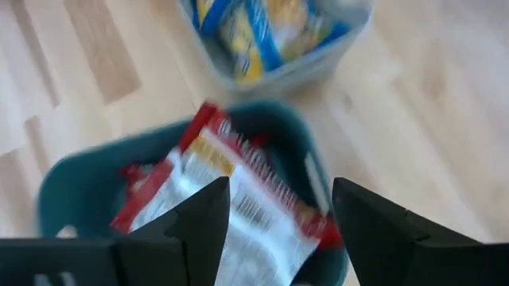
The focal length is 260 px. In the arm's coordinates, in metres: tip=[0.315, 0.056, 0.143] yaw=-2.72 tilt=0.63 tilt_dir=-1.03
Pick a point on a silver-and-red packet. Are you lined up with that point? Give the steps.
Silver-and-red packet: at (239, 210)
Going straight down, the gripper lands at: (279, 198)
Offset right in the picture ≈ -0.028 m
Offset up in the picture ≈ -0.008 m
Picture right, in the arm's axes = (cos(yaw), sin(yaw)) = (cos(-2.72), sin(-2.72)) = (-0.912, -0.409)
Picture up, in the arm's axes = (-sin(yaw), cos(yaw)) = (0.409, -0.912)
Move = offset right × picture right + offset up × picture up = -0.028 × (-0.912, -0.409) + (-0.008) × (0.409, -0.912) = (0.022, 0.019) m
Goal = tip + move = (0.315, 0.056) + (0.022, 0.019) = (0.337, 0.075) m
Distance to move = √(0.022² + 0.019²) = 0.029 m
Lined up (within 0.02 m)? 0.029 ≥ 0.02, so no
